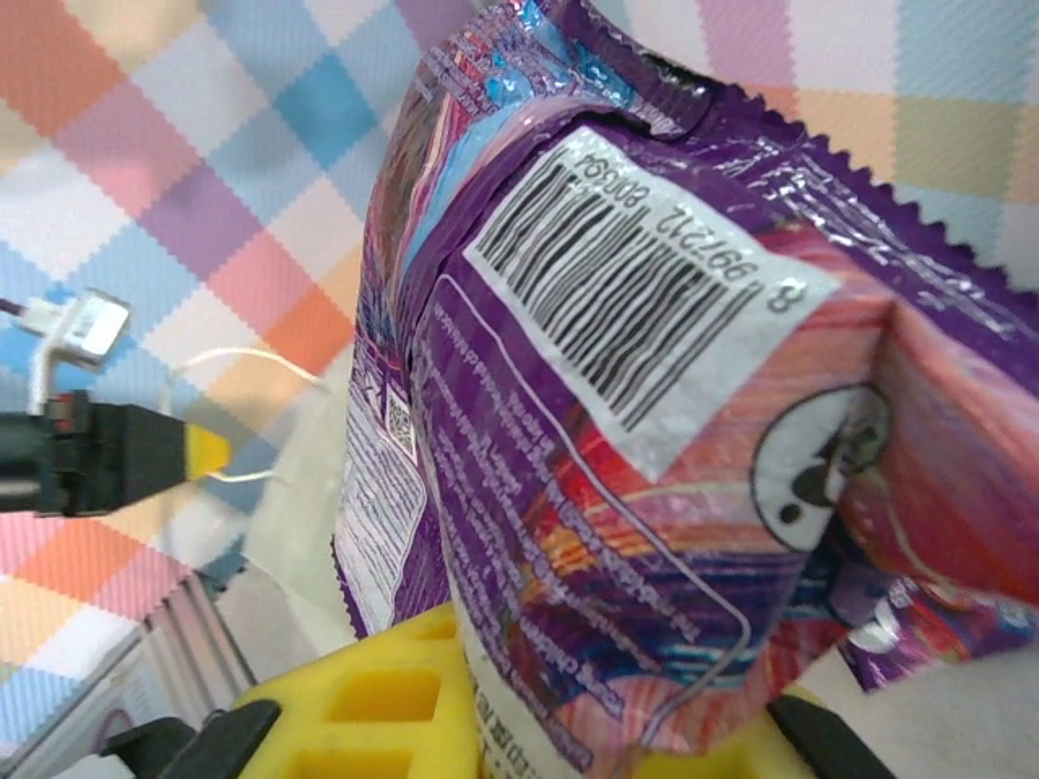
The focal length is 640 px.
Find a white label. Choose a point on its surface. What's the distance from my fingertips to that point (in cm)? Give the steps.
Where the fingertips would meet: pixel (522, 632), depth: about 9.3 cm
White label: pixel (651, 301), depth: about 5.2 cm
Ahead = object depth - fingertip depth = 5.2 - 9.3 = -4.1 cm
Right of the fingertips: about 1.0 cm
Down from the fingertips: about -4.2 cm
Total distance = sqrt(ahead^2 + right^2 + down^2) = sqrt((-4.1)^2 + 1.0^2 + (-4.2)^2) = 6.0 cm
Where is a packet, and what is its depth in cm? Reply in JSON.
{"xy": [676, 393], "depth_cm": 4.8}
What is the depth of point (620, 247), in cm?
5.5
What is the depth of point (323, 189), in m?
0.70
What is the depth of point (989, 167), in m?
0.50
